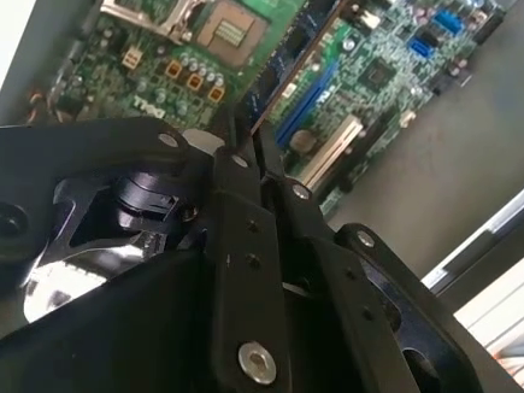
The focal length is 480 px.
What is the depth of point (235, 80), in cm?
36.1
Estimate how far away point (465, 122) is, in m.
0.324
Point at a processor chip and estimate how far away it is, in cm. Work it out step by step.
Position in the image: (230, 33)
Edges: (214, 56), (245, 9)
Span in the image = sqrt((245 - 214)^2 + (56 - 9)^2) = 56 px
Real span ≈ 4.1 cm
Depth = focal length * real span / span in the image = 480 * 4.1 / 56 = 35.1 cm
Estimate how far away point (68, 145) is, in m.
0.094
